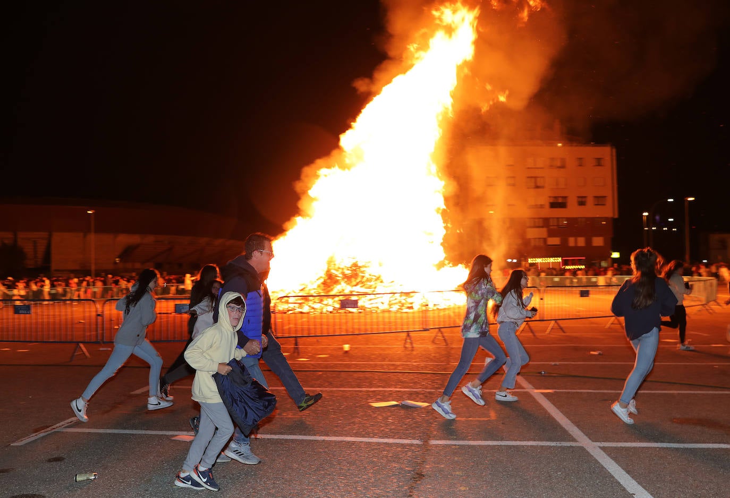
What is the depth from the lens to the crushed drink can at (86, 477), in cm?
434.4
